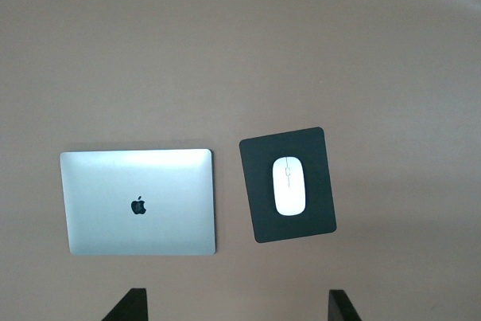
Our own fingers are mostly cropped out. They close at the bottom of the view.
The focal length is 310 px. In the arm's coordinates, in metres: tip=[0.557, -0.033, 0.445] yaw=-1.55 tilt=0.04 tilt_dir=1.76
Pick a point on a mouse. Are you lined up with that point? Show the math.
Mouse: pixel (289, 185)
Where the gripper would land: (260, 199)
Gap right in the image ≈ 0.056 m
Gap up in the image ≈ 0.027 m
Image right, in the arm's axes = (cos(yaw), sin(yaw)) = (cos(-1.55), sin(-1.55)) = (0.021, -1.000)
Image up, in the arm's axes = (-sin(yaw), cos(yaw)) = (1.000, 0.021)
Move = gap right * image right + gap up * image up = 0.056 * (0.021, -1.000) + 0.027 * (1.000, 0.021) = (0.028, -0.055) m
Goal = tip + move = (0.557, -0.033) + (0.028, -0.055) = (0.585, -0.088) m
Distance to move = sqrt(0.028^2 + (-0.055)^2) = 0.062 m
Lined up (within 0.02 m)? 0.062 >= 0.02, so no
